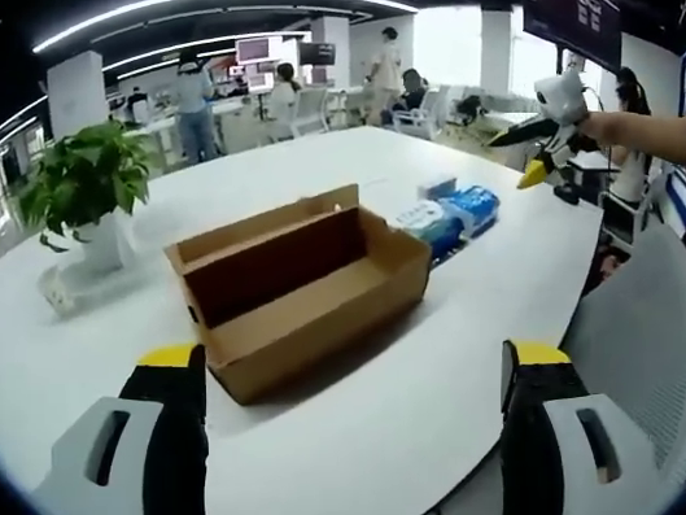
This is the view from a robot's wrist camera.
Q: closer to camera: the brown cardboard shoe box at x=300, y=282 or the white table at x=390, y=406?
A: white table
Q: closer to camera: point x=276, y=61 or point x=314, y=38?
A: point x=276, y=61
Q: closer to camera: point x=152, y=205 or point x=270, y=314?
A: point x=270, y=314
